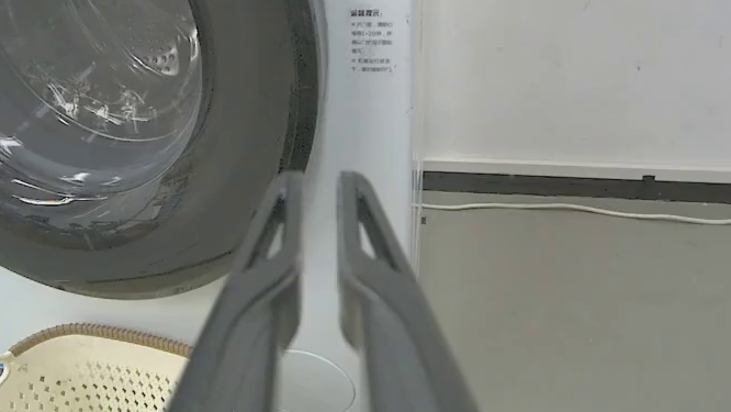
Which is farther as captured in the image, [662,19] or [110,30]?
[662,19]

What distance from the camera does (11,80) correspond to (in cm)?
48.3

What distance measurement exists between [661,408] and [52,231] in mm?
702

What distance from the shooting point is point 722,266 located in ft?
2.890

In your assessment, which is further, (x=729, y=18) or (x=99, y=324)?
(x=729, y=18)

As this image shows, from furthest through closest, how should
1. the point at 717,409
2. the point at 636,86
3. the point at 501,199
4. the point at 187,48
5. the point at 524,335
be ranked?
the point at 501,199
the point at 636,86
the point at 524,335
the point at 717,409
the point at 187,48

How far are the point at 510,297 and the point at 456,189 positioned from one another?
10.99 inches

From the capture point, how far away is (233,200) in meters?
0.422

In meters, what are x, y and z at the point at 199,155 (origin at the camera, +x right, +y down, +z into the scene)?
(-0.132, -0.040, 0.416)

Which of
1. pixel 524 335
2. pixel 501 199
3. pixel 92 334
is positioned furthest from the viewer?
pixel 501 199

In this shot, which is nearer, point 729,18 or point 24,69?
point 24,69

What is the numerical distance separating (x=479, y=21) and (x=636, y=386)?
57.1cm

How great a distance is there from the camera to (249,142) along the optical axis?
392 millimetres

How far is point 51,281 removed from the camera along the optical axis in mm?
508

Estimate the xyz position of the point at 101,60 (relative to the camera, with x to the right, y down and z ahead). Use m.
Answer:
(-0.240, -0.131, 0.458)

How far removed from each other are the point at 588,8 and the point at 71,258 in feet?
2.661

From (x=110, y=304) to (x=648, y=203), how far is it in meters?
0.900

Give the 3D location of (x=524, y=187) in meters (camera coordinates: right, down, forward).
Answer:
(0.292, -0.036, 1.035)

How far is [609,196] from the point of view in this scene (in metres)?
1.020

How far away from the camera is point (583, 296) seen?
0.838 metres

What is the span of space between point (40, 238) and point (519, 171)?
2.629 ft

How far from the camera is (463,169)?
1.036 meters

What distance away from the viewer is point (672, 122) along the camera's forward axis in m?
0.936
